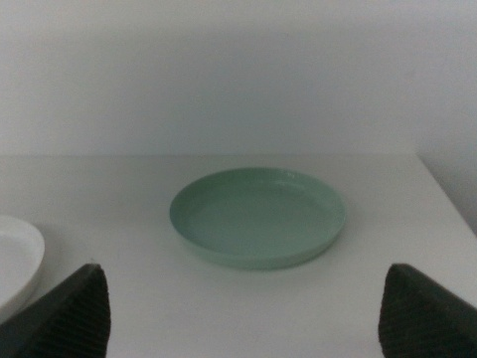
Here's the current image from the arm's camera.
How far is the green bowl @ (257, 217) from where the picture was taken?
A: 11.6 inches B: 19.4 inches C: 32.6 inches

B

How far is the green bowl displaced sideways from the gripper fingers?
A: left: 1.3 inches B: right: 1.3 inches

B

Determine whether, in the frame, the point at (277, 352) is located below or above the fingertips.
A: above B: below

B

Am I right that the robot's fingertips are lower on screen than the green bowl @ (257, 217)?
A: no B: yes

B

